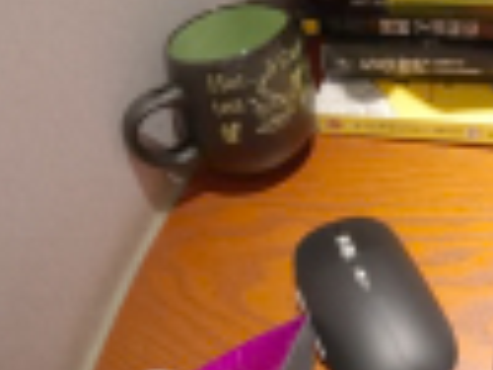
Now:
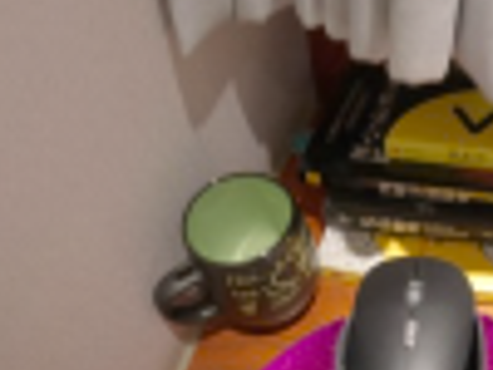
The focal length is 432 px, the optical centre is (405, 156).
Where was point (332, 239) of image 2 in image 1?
[331, 88]
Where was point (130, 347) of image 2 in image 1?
[86, 180]
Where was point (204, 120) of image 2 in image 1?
out of view
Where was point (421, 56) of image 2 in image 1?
out of view
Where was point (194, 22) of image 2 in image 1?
out of view
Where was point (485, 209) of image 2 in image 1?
out of view
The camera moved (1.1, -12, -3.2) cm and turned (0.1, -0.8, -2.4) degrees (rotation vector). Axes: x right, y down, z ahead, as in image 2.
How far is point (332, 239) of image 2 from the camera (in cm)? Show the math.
In image 1: (331, 88)
Lens distortion: small
With the camera's turn undone = (331, 88) rotated by (-0.1, 0.8, 2.4) degrees = (340, 86)
Disparity in y = 86 - 239 = -153 px
Pixels from centre = 86 - 156 = -70 px
Depth = (focal length * move down - pixels from centre * move ahead) / disparity = (432 * (-12) - (-70) * (-3.2)) / (-153) = (-5184 - 224) / (-153) = -5408 / (-153) = 35.3 cm
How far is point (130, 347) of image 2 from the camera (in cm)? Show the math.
In image 1: (86, 180)
Lens distortion: too large to triangulate
Depth ~ 22.0 cm
